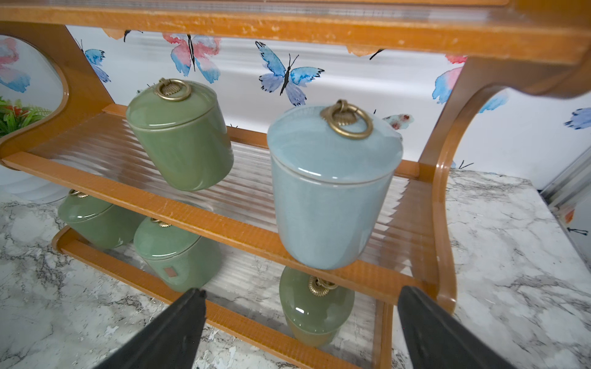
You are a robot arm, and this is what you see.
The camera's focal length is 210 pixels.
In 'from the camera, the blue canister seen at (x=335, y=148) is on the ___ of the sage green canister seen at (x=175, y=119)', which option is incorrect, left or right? left
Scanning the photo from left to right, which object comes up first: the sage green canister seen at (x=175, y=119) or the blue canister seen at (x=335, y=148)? the sage green canister
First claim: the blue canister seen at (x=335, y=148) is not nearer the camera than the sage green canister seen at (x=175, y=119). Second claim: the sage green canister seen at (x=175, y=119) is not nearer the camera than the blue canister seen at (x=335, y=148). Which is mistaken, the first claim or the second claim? the first claim
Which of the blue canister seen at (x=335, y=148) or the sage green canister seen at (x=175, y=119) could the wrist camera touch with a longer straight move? the sage green canister
